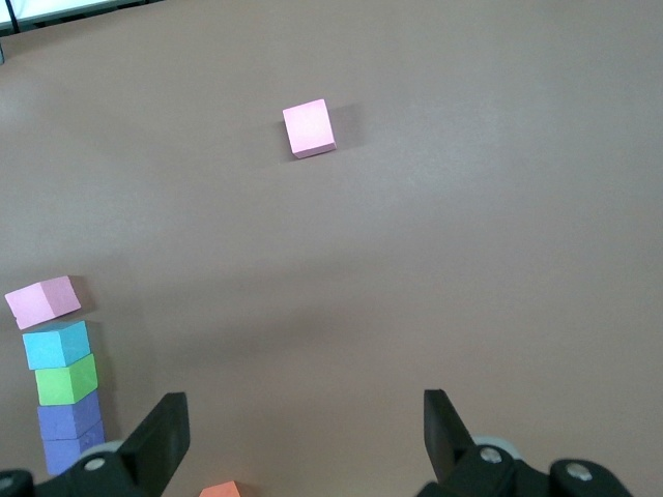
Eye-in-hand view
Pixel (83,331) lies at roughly 26 inches from the camera.
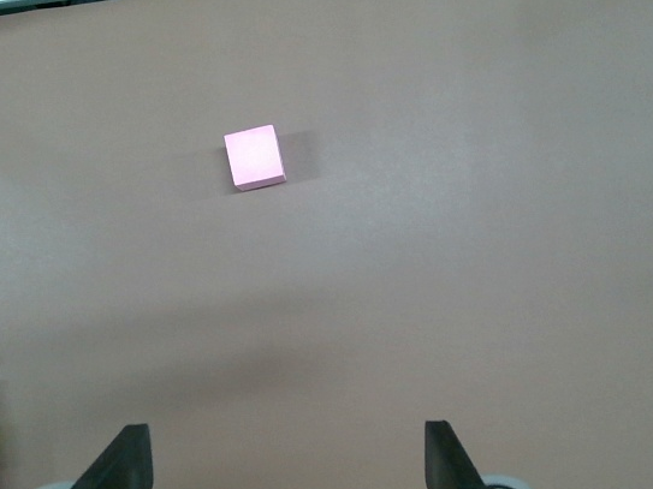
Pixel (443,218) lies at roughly 24 inches from the camera.
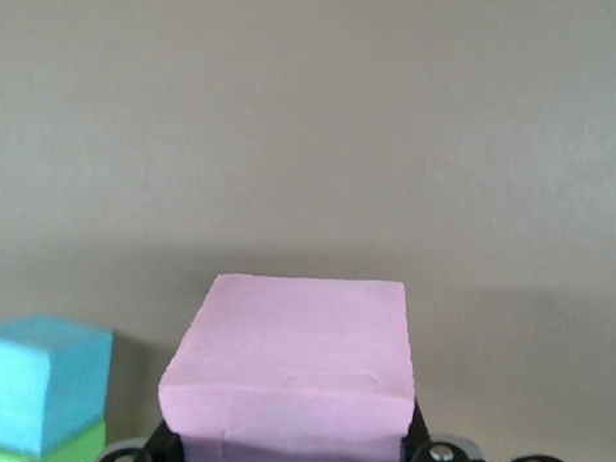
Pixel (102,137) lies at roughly 13 inches from the camera.
